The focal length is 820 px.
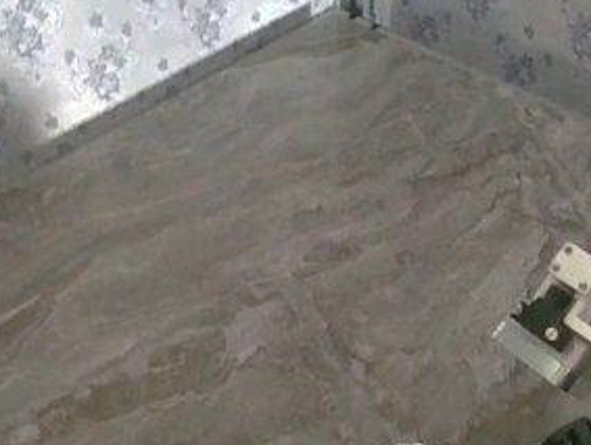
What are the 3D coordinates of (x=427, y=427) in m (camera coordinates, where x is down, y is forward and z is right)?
(0.117, 0.462, 0.075)

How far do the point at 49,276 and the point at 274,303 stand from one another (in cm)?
15.3

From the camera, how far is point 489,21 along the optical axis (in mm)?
800

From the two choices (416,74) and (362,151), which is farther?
(416,74)

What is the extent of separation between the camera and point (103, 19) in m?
0.655

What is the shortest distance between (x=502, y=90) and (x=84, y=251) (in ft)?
1.259

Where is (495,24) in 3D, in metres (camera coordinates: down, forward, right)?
(-0.192, 0.795, 0.195)

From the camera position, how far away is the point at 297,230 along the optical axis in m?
0.586

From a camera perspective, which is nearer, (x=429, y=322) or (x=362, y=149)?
(x=429, y=322)

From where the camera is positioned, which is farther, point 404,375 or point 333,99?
point 333,99

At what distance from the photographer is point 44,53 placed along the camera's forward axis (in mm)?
627

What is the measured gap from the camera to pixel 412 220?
593mm

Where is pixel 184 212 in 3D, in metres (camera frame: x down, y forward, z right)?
(-0.007, 0.602, -0.080)

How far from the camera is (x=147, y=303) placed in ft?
1.753

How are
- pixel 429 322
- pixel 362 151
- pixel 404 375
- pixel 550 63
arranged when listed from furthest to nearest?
pixel 550 63 → pixel 362 151 → pixel 429 322 → pixel 404 375

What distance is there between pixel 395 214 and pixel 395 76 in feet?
0.611

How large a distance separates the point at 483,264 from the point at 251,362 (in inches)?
6.95

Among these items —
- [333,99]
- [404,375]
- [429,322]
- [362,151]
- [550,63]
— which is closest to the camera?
[404,375]

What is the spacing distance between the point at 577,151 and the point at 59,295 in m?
0.411

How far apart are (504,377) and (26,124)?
0.403m

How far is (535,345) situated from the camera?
0.332m

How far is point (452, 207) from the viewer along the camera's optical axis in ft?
1.977

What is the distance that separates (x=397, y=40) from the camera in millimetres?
785
